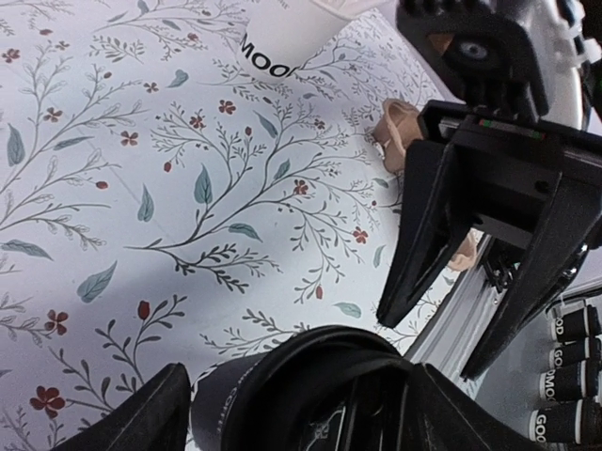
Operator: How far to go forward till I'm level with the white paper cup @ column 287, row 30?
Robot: 22.3 cm.
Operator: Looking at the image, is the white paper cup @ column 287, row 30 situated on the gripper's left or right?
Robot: Left.
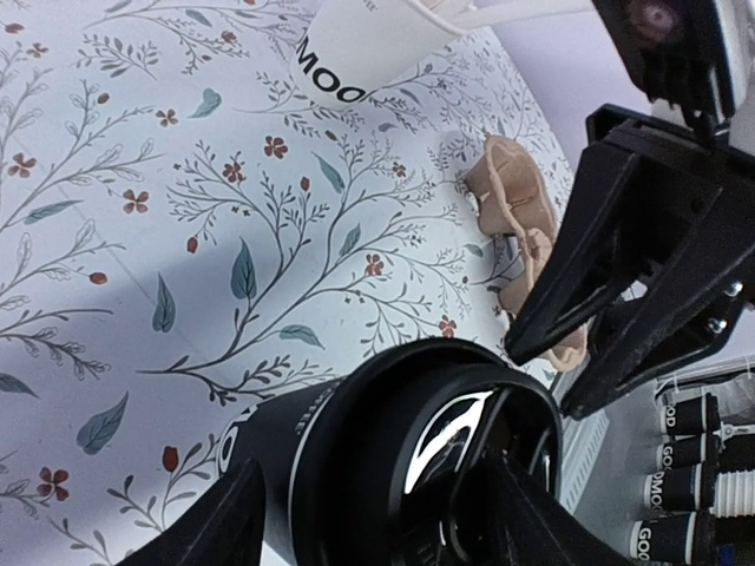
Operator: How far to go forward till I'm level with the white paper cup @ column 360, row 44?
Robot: 18.7 cm.
